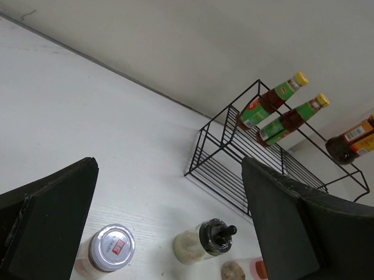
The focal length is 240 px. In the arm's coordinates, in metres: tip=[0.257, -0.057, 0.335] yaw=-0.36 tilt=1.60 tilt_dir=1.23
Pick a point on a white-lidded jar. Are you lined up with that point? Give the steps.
White-lidded jar: at (111, 247)
Where the gripper would land if it went straight down: (51, 266)
Error right in the image ~ 0.055 m
Error up in the image ~ 0.014 m
Image right, in the arm's axes = (cos(yaw), sin(yaw)) = (cos(-0.36), sin(-0.36)) = (0.936, -0.352)
Image up, in the arm's axes = (-sin(yaw), cos(yaw)) = (0.352, 0.936)
Move = error right * image right + error up * image up = 0.055 * (0.936, -0.352) + 0.014 * (0.352, 0.936) = (0.056, -0.006) m
Target = tip + move = (0.257, -0.057) + (0.056, -0.006) = (0.313, -0.063) m
Length of the move = sqrt(0.056**2 + (-0.006)**2) = 0.056 m
Lined up (within 0.02 m)? 0.056 >= 0.02, so no
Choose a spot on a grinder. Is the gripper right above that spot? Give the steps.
Grinder: at (208, 238)
Where the gripper would land if it went straight down: (51, 266)
Error right in the image ~ 0.223 m
Error up in the image ~ 0.054 m
Image right, in the arm's axes = (cos(yaw), sin(yaw)) = (cos(-0.36), sin(-0.36)) = (0.936, -0.352)
Image up, in the arm's axes = (-sin(yaw), cos(yaw)) = (0.352, 0.936)
Move = error right * image right + error up * image up = 0.223 * (0.936, -0.352) + 0.054 * (0.352, 0.936) = (0.228, -0.028) m
Target = tip + move = (0.257, -0.057) + (0.228, -0.028) = (0.485, -0.085) m
Length of the move = sqrt(0.228**2 + (-0.028)**2) = 0.230 m
Lined up (within 0.02 m)? 0.230 >= 0.02, so no
